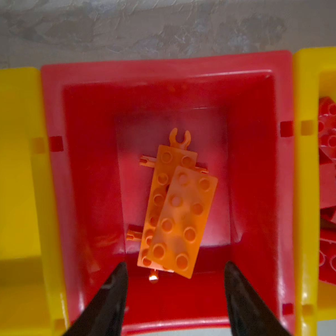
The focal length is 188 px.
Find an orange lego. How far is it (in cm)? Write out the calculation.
Position in the image: (184, 218)
Opposite edges: (168, 268), (198, 171)
Span in pixels = √((198 − 168)² + (268 − 171)²) = 102 px
Real span ≈ 7.0 cm
Depth = focal length × real span / span in pixels = 188 × 7.0 / 102 = 12.9 cm
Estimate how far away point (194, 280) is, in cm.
16.6
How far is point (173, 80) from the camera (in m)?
0.092
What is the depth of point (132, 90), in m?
0.102
